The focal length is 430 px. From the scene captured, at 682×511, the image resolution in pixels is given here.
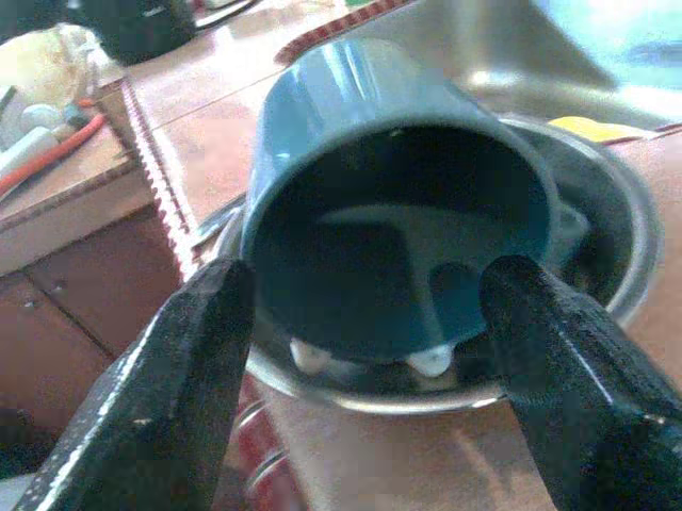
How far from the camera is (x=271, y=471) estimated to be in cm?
12.6

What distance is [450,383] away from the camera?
0.389 ft

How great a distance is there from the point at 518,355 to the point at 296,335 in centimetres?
6.1

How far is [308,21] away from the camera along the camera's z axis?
1.785 feet

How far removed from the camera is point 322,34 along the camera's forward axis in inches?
19.74

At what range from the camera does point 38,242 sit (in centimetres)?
63.7

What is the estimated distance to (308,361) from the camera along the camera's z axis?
0.130m

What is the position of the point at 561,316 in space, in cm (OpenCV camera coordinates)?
(3.6, 1.1, 6.9)

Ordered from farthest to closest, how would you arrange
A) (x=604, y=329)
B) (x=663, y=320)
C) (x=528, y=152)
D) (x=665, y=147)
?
(x=665, y=147) → (x=663, y=320) → (x=528, y=152) → (x=604, y=329)

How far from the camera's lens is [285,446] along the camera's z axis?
0.424 feet

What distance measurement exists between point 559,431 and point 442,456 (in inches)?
2.07

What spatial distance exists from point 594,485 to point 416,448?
0.061 m

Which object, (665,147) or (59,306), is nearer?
(665,147)

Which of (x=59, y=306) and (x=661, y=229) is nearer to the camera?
(x=661, y=229)

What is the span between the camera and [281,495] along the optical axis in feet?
0.394

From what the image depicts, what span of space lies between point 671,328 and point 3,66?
118.7cm

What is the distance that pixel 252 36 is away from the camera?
0.577 meters

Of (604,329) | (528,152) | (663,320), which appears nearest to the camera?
(604,329)

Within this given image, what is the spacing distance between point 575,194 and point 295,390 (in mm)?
113

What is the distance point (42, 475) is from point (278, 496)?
8.2 cm

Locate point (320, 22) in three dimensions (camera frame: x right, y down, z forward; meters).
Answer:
(-0.026, -0.278, 0.519)

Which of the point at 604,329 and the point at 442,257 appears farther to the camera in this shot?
the point at 442,257

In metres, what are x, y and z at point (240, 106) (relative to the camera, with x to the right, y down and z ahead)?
(-0.088, -0.126, 0.373)
